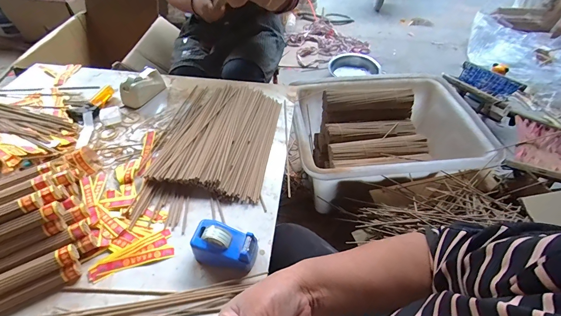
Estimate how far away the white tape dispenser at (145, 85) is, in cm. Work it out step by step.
Edges: (122, 102), (160, 73)
Actual size ~ 12.5 cm
Size in pixels = sqrt((160 - 122)**2 + (102 - 73)**2) = 48 px
Focal length ~ 300 px
Depth = focal length * actual size / size in pixels = 300 * 12.5 / 48 = 78.1 cm
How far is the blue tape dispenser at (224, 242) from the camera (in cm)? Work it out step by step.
Edges: (192, 236), (256, 257)
Actual size ~ 10.9 cm
Size in pixels = sqrt((256 - 192)**2 + (257 - 236)**2) = 67 px
Depth = focal length * actual size / size in pixels = 300 * 10.9 / 67 = 48.8 cm
